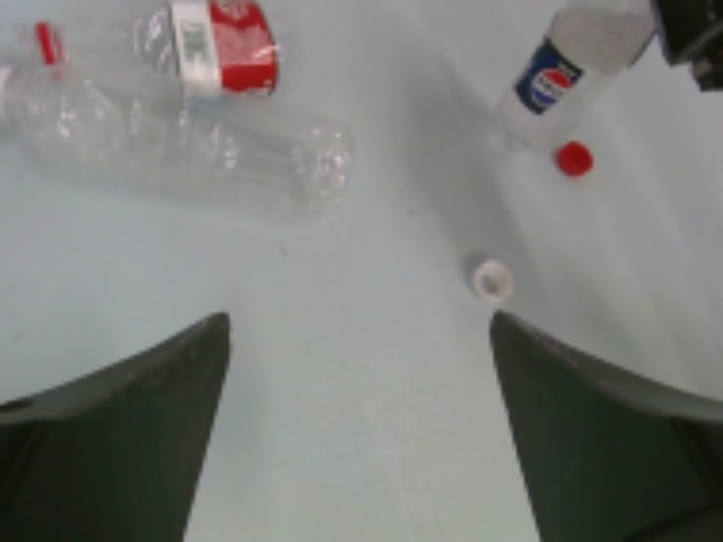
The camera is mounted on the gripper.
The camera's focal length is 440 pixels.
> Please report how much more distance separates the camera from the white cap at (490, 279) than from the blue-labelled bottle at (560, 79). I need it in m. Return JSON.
{"result_m": 0.050}
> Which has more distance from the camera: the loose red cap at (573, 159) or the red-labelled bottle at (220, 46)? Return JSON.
{"result": "loose red cap"}
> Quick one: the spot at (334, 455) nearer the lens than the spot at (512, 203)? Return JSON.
{"result": true}
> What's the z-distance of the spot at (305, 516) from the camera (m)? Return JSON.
{"result_m": 0.247}
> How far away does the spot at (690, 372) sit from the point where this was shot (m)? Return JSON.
{"result_m": 0.376}
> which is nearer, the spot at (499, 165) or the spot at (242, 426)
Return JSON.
{"result": "spot at (242, 426)"}
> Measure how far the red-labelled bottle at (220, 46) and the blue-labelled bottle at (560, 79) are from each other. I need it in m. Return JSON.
{"result_m": 0.225}
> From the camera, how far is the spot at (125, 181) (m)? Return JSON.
{"result_m": 0.280}
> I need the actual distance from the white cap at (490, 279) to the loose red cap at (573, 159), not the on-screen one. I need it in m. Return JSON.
{"result_m": 0.158}
